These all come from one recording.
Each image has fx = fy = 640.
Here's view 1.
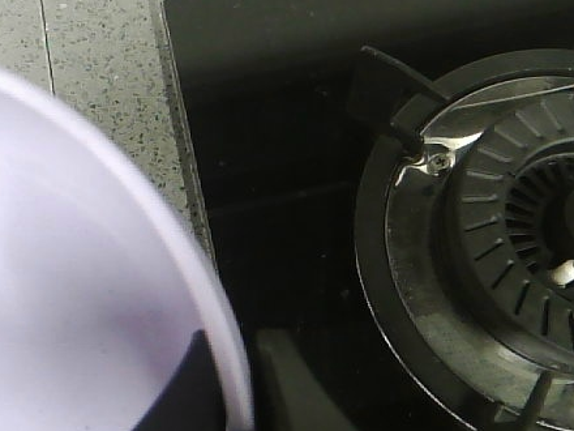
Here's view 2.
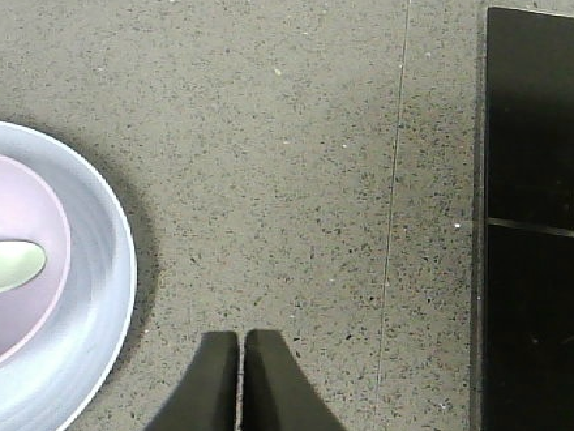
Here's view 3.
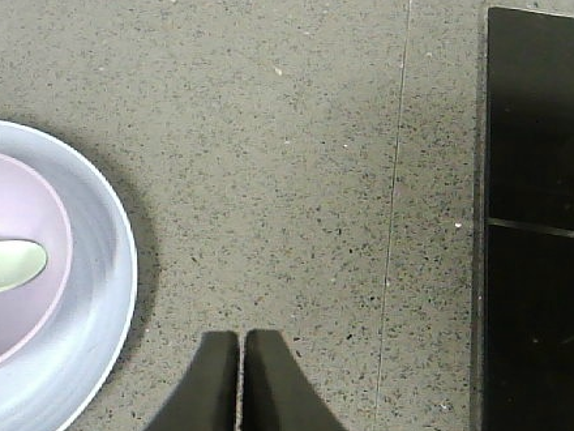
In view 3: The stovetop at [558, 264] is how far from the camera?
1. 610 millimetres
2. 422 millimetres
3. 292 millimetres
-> 2
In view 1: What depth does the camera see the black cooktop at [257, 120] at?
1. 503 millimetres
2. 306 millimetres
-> 2
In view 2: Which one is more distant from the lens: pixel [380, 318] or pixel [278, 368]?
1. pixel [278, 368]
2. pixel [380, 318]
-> 2
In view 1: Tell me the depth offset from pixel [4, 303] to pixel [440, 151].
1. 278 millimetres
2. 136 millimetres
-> 2
